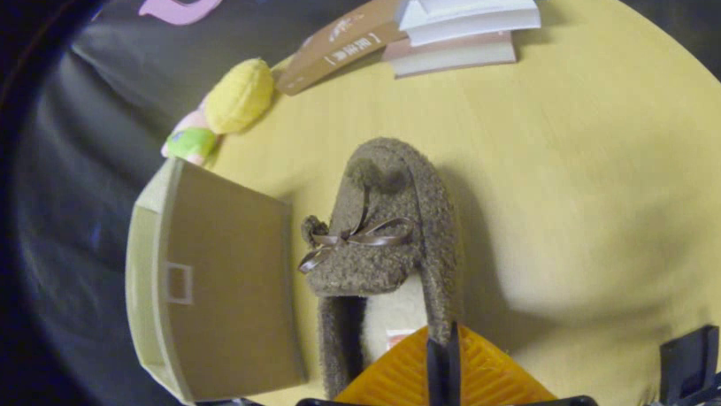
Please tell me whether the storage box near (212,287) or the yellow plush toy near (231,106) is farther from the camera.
Looking at the storage box near (212,287) and the yellow plush toy near (231,106), the one further back is the yellow plush toy.
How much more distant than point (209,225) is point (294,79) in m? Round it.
Seen from the camera, point (294,79) lies further off than point (209,225) by about 0.20 meters.
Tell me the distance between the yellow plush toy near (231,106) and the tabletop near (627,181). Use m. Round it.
The distance from the yellow plush toy near (231,106) to the tabletop near (627,181) is 0.62 meters.
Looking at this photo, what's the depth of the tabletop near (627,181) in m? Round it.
The estimated depth of the tabletop near (627,181) from the camera is 0.17 meters.
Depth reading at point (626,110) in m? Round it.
Looking through the camera, point (626,110) is about 0.19 meters away.
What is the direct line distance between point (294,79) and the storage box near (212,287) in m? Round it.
Measured point to point, point (294,79) and the storage box near (212,287) are 0.40 meters apart.
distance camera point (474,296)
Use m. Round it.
The z-distance from the camera to point (474,296) is 0.22 meters.
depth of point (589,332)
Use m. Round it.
Looking through the camera, point (589,332) is about 0.15 meters away.
